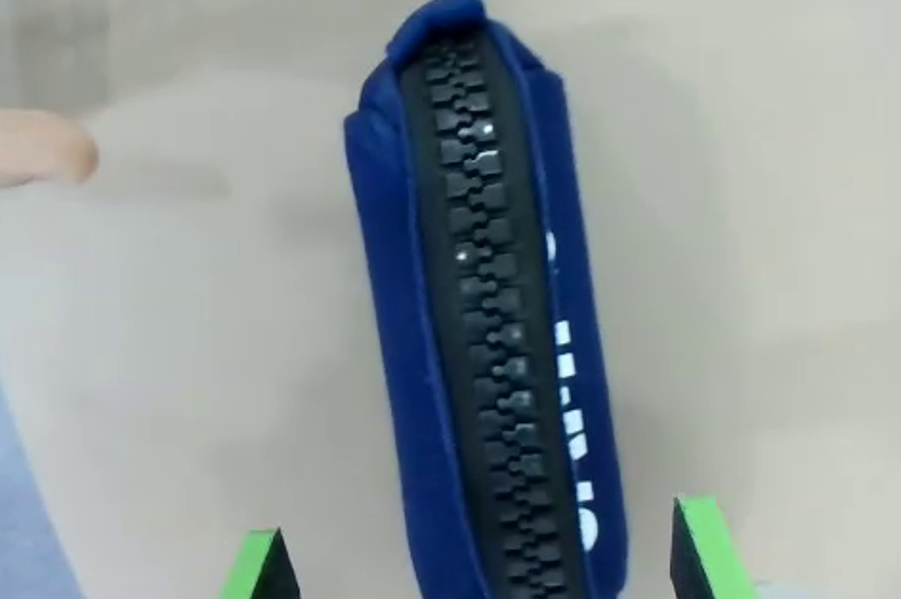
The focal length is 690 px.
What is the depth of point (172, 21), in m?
0.232
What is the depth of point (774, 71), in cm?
22.5
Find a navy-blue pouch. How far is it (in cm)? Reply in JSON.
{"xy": [457, 132], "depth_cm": 15.6}
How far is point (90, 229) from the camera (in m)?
0.250
